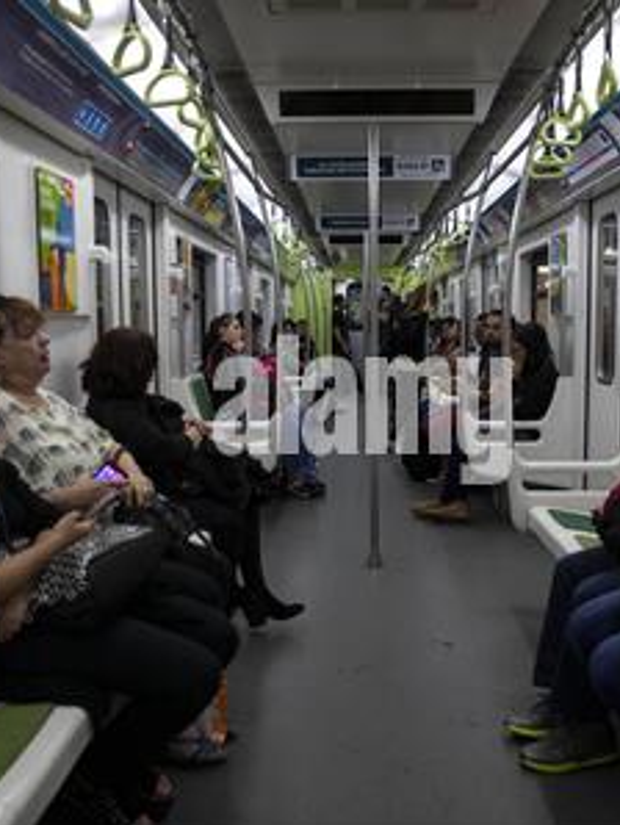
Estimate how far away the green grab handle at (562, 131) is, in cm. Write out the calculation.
Endpoints: (538, 129), (582, 129)
Real size ≈ 21.5 cm
Apparent size = 582 − 538 = 44 px
Focal length ≈ 960 px
Distance = focal length × real size ÷ apparent size = 960 × 21.5 ÷ 44 = 469.1 cm
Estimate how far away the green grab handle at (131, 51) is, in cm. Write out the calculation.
Endpoints: (130, 24), (130, 76)
Real size ≈ 17.1 cm
Apparent size = 76 − 24 = 52 px
Distance = focal length × real size ÷ apparent size = 960 × 17.1 ÷ 52 = 315.7 cm
